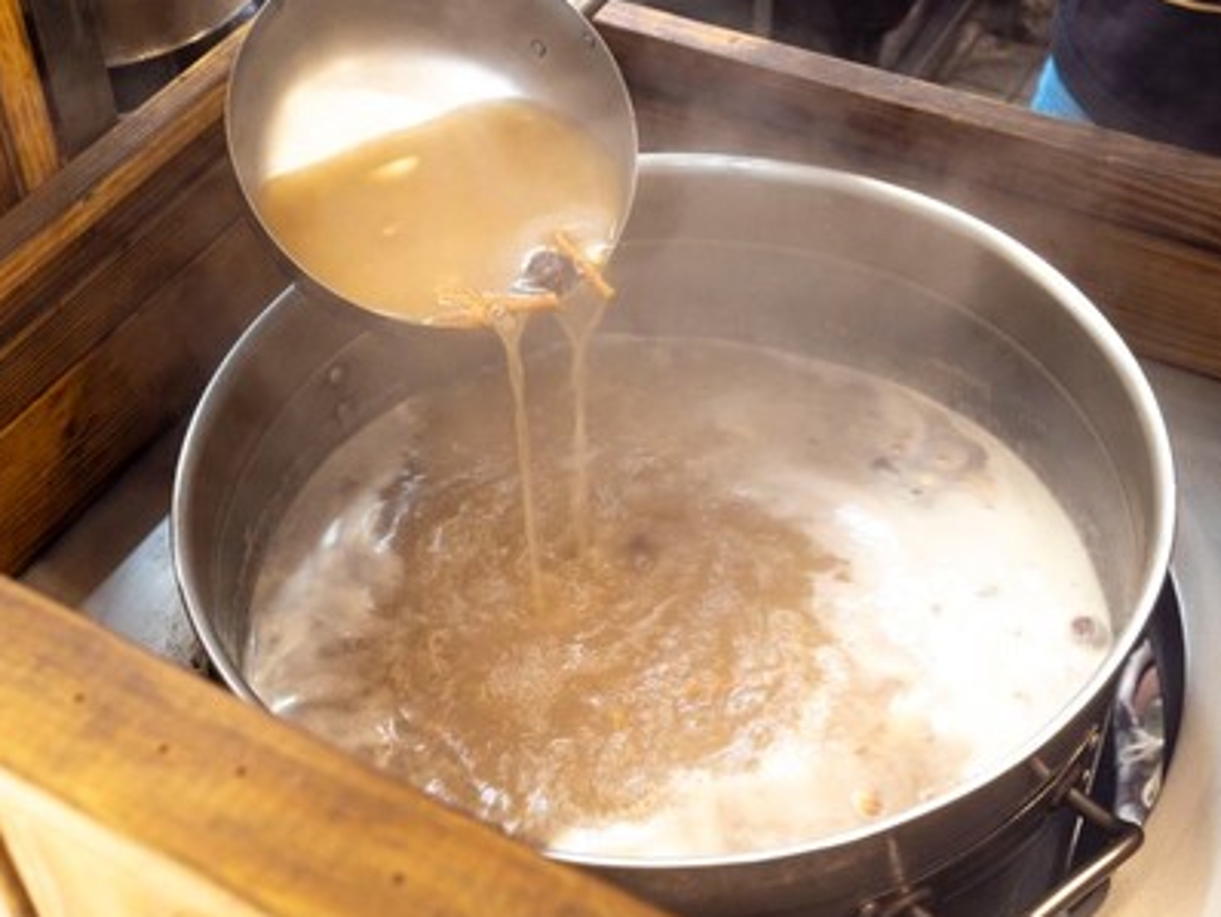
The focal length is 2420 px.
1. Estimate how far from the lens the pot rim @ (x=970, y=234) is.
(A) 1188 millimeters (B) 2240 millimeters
A
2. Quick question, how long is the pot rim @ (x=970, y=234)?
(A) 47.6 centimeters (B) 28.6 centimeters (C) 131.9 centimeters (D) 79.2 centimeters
A
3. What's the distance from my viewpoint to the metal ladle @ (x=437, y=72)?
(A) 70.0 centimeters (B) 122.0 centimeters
B
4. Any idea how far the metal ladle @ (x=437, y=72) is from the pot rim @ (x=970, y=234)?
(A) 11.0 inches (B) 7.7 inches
A
